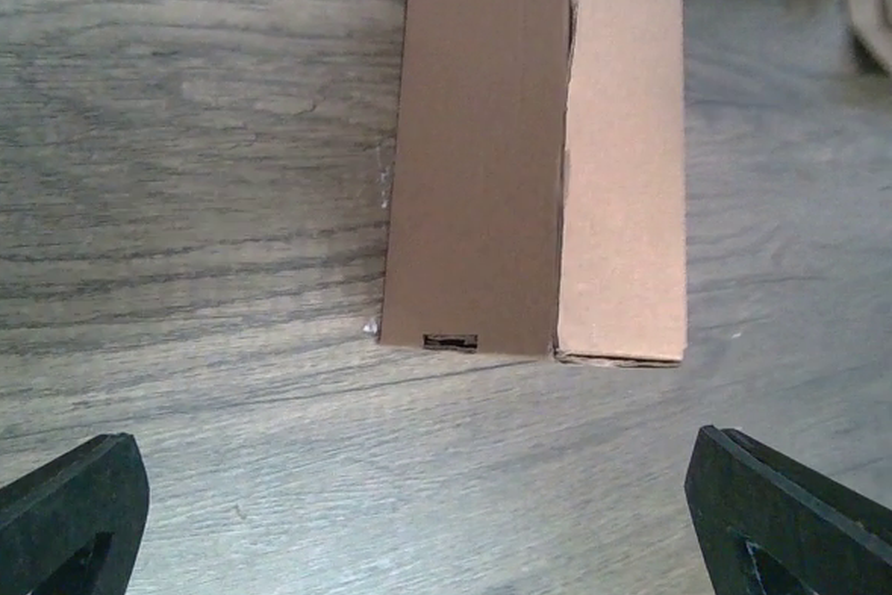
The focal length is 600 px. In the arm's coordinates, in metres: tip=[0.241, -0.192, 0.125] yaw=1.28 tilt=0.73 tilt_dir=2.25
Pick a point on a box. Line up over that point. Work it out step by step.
Box: at (539, 236)
Going straight down, the gripper lands at: (257, 402)
Gap right in the picture: about 0.050 m
Gap up in the picture: about 0.046 m
Picture right, in the arm's axes = (cos(yaw), sin(yaw)) = (cos(1.28), sin(1.28)) = (0.287, 0.958)
Picture up, in the arm's axes = (-sin(yaw), cos(yaw)) = (-0.958, 0.287)
Move = gap right * picture right + gap up * picture up = 0.050 * (0.287, 0.958) + 0.046 * (-0.958, 0.287) = (-0.030, 0.061) m
Target = tip + move = (0.241, -0.192) + (-0.030, 0.061) = (0.211, -0.131) m
Length of the move = sqrt((-0.030)^2 + 0.061^2) = 0.068 m
Lined up before moving (within 0.02 m)? 0.068 >= 0.02, so no
